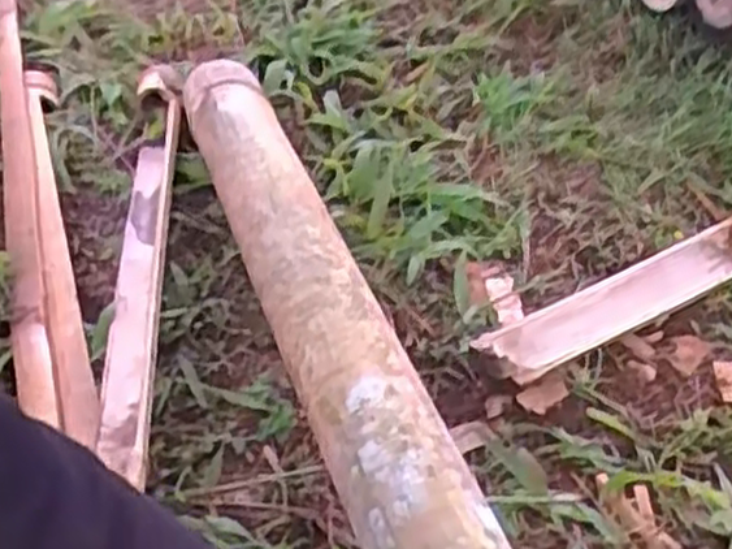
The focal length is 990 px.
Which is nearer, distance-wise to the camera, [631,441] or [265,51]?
[631,441]

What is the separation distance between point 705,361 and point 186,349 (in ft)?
1.30

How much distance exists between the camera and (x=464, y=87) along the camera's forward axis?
3.297 feet

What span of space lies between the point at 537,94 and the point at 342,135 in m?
0.21

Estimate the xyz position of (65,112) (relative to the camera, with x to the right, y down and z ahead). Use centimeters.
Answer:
(-27.9, -15.1, 93.6)

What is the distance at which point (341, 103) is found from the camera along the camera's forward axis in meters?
0.98

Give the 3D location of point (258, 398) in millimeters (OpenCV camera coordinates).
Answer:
(-76, 88, 704)

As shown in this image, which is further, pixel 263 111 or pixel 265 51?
pixel 265 51

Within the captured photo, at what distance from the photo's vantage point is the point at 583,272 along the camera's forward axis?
84.4 cm

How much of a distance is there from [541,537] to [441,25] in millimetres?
649

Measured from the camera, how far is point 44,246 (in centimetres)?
80.5

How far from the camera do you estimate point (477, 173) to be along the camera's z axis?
0.91m

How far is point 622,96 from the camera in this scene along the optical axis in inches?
40.60

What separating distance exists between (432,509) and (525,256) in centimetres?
38.1

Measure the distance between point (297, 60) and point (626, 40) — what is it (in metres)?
0.39

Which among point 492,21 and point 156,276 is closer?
point 156,276

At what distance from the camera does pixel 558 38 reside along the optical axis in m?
1.13

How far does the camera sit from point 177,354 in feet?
2.40

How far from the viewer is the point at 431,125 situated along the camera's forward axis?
3.119 ft

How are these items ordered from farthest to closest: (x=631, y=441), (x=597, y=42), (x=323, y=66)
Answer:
1. (x=597, y=42)
2. (x=323, y=66)
3. (x=631, y=441)

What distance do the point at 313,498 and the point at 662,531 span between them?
0.23 metres

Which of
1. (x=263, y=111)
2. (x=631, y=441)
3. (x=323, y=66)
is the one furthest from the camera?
(x=323, y=66)

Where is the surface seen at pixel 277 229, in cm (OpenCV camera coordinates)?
(-6.3, -3.2, 71.0)
